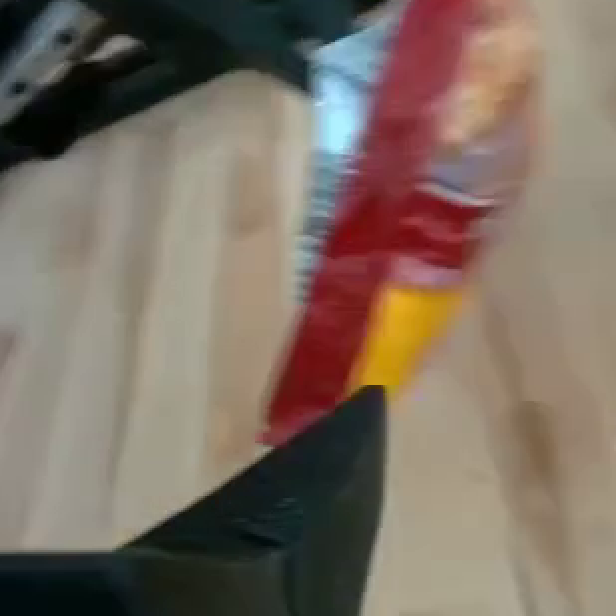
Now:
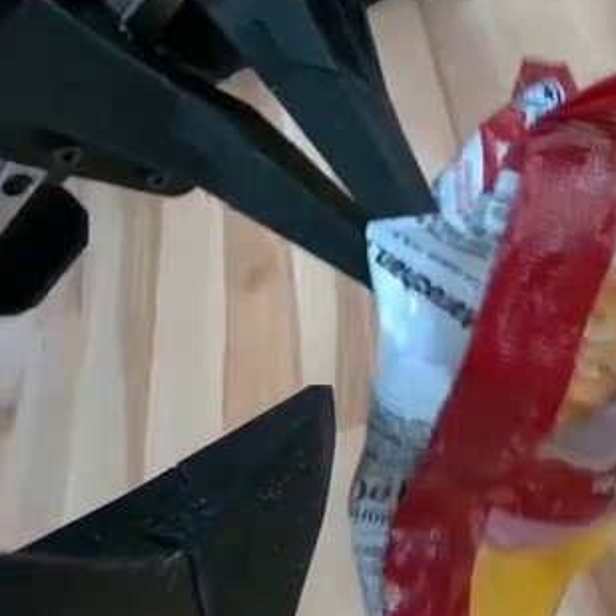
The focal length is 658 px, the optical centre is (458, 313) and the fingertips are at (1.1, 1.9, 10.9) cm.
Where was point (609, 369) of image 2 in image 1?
[473, 116]
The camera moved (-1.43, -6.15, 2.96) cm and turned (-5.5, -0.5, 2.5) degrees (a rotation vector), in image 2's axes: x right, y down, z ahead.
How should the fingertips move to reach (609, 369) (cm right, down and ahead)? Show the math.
In image 1: (473, 116)
Lens distortion: small
Without the rotation = (473, 116) rotated by (5.5, 0.5, -2.5) degrees = (469, 44)
Parallax in y = 44 - 369 = -325 px
Pixels from centre = 44 - 313 = -269 px
Depth = (focal length * move down - pixels from centre * move ahead) / parallax = (658 * (-6.15) - (-269) * 2.96) / (-325) = (-4046.7 - (-796.24)) / (-325) = -3250.46 / (-325) = 10.0 cm
Right of the camera = (x - centre x) * depth / focal length = (609 - 458) * 10.0 / 658 = 2.3 cm
Down from the camera = (y - centre y) * depth / focal length = (369 - 313) * 10.0 / 658 = 0.9 cm
Offset = (right, down, depth) - fingertips = (2.3, 0.9, 10.0) - (1.1, 1.9, 10.9) = (1.2, -1.0, -0.9) cm
Between the fingers? maybe
